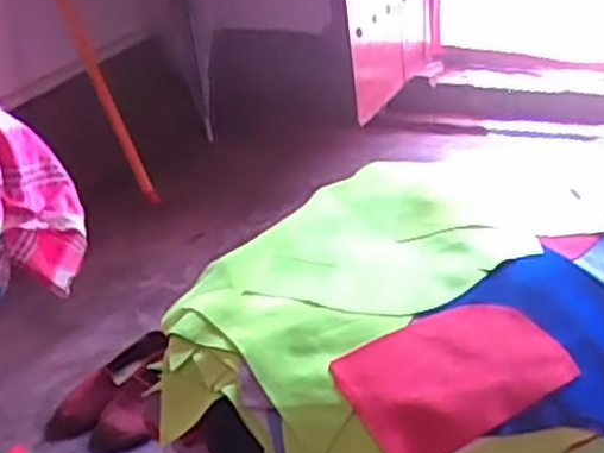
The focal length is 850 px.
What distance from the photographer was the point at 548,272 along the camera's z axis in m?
0.613

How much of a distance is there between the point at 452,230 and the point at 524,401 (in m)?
0.156

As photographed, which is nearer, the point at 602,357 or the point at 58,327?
the point at 602,357

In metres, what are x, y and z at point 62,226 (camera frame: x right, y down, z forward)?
(-0.309, 0.000, 1.119)

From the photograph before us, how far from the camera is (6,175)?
1.022 meters

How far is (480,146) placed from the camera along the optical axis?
2.126 meters

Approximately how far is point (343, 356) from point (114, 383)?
797 millimetres

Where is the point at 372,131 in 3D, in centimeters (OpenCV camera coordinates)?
(17.4, -23.3, 208.2)

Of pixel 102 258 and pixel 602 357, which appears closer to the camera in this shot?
pixel 602 357

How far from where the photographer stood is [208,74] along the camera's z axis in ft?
7.322

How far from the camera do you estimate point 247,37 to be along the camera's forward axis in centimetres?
213.0

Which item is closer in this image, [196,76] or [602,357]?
[602,357]

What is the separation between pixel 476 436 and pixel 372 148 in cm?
169.0

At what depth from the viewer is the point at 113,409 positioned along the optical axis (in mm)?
1236

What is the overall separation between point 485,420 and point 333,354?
108mm

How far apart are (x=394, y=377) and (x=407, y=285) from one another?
0.095 metres

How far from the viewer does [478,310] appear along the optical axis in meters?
0.574

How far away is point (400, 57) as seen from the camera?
227.2 cm

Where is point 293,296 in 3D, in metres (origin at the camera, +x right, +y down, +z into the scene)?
(-0.006, 0.050, 0.606)

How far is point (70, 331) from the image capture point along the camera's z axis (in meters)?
1.549

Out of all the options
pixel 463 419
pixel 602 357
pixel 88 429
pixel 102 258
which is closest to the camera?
pixel 463 419

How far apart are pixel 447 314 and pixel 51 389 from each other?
1.024 meters

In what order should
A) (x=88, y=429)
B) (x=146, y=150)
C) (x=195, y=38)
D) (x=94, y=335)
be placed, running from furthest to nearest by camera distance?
(x=146, y=150) → (x=195, y=38) → (x=94, y=335) → (x=88, y=429)
